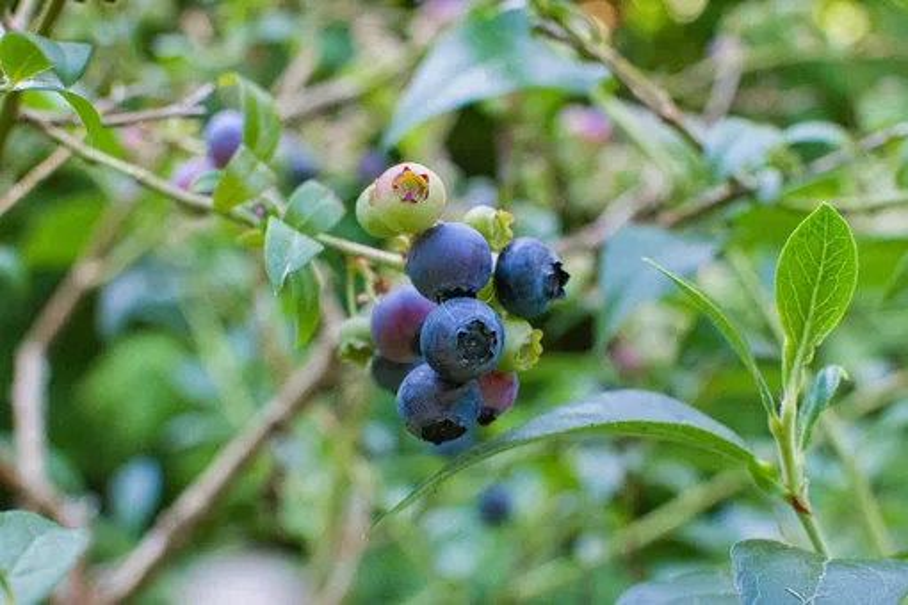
**Question:** what depth is the green leaf at (604, 422) at
Measure in m. No need to be exact.
**Answer:** 0.23 meters

**Question:** Camera distance of the green foliage at (814, 287)? Measure in m. No need to be exact.
**Answer:** 0.24 meters

**Question:** In this photo, does the ripe blue berry at (449, 262) lie less than 0.4 meters from the point the shot was taken from? True or false?
**Answer:** true

**Question:** Tell me the distance from the viewpoint to the unripe green berry at (410, 198). Measure in m. No need to be exact.
**Answer:** 0.24 meters

